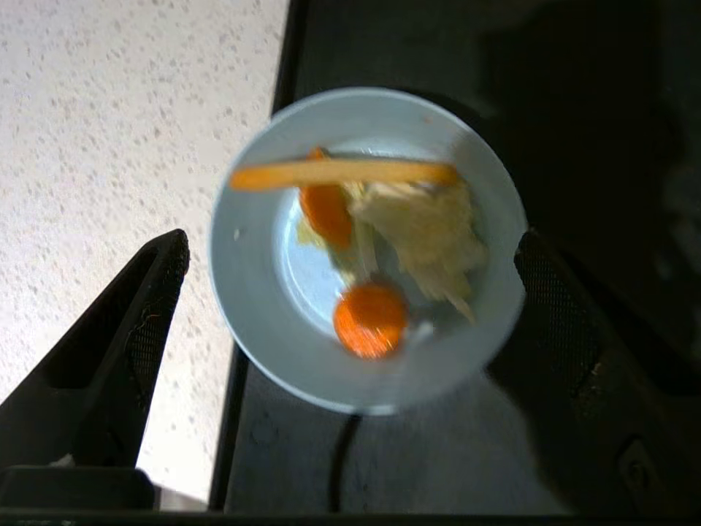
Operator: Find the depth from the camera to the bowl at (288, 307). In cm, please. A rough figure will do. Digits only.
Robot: 22
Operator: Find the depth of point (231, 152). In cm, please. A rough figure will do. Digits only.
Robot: 23
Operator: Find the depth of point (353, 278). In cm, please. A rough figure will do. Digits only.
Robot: 22
